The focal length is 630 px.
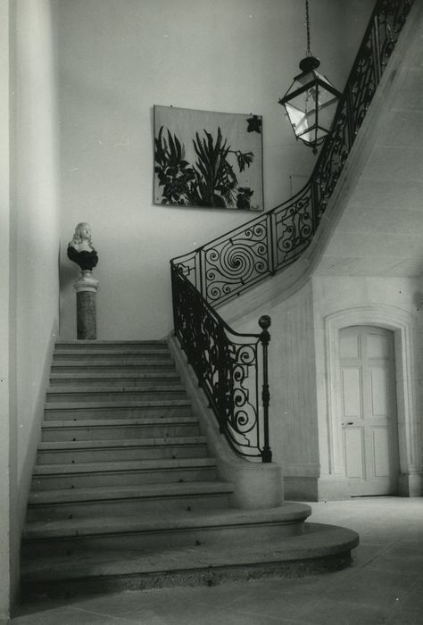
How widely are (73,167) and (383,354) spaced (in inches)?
212

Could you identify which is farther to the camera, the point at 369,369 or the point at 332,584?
the point at 369,369

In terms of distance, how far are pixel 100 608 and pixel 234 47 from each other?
9307 millimetres

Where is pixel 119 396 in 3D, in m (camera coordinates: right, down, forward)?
(-0.92, 0.84, 6.24)

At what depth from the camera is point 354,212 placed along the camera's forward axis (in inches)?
279

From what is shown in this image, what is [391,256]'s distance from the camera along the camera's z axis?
8023mm

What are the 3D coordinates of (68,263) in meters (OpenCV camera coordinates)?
(-2.14, -0.73, 9.34)

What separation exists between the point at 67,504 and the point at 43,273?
251cm

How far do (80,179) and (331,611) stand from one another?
7766mm

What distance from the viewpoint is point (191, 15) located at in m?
10.3

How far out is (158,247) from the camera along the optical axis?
980 cm

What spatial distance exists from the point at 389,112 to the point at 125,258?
4997mm

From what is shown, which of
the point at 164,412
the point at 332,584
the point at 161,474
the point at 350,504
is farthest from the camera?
the point at 350,504

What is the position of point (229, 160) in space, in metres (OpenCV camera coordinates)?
(0.30, -2.48, 10.22)

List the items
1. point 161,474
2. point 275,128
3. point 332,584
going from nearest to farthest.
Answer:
point 332,584
point 161,474
point 275,128

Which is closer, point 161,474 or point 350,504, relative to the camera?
point 161,474

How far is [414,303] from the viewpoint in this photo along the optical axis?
344 inches

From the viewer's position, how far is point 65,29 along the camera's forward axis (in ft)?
32.2

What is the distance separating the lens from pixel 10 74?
11.2 feet

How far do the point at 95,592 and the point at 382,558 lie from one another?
1969mm

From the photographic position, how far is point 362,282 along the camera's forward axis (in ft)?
28.2

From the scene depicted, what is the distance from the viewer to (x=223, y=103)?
1029 cm

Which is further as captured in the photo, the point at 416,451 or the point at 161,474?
the point at 416,451
